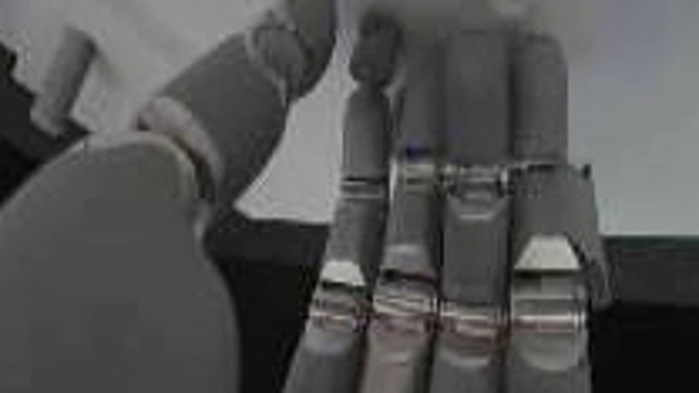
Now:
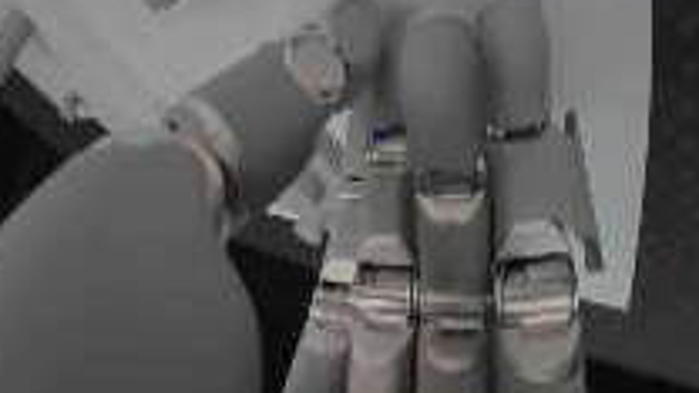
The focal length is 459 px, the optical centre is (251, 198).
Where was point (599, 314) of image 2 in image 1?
out of view
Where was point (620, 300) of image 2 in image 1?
out of view
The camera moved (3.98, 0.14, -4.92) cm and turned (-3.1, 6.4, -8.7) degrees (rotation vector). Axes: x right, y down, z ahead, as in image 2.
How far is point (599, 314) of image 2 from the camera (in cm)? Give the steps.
Match in image 1: out of view, so can't triangulate
Estimated depth: about 16.6 cm
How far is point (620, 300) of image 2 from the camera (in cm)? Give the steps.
Match in image 1: out of view, so can't triangulate
Estimated depth: about 14.9 cm
